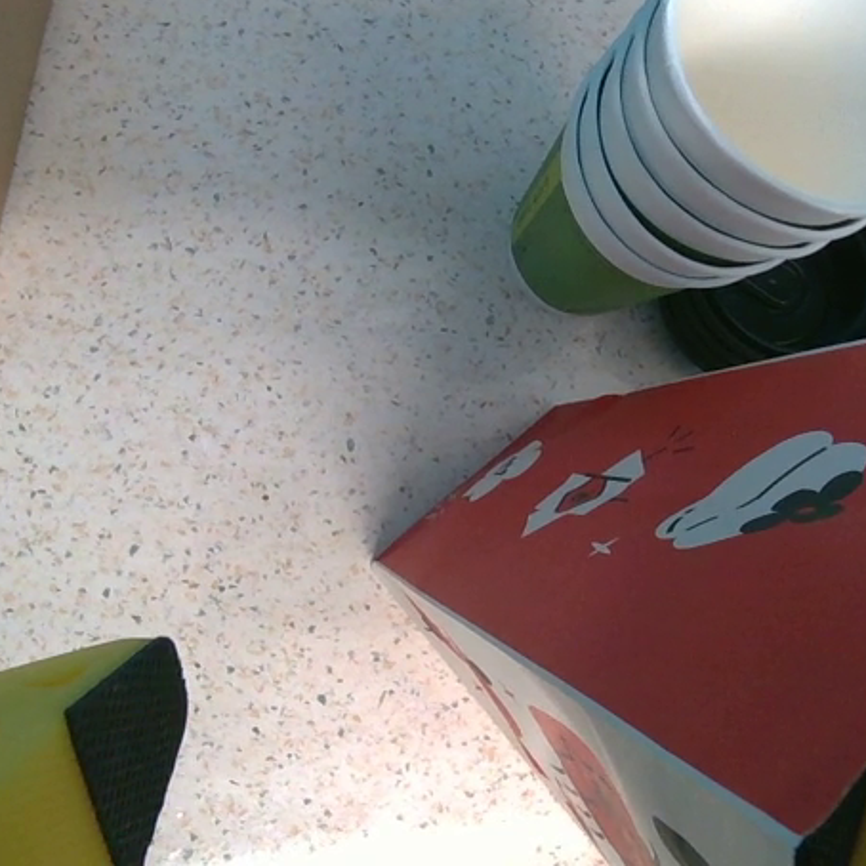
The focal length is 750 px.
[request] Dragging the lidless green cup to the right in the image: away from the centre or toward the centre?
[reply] away from the centre
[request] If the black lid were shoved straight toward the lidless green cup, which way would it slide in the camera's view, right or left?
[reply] left
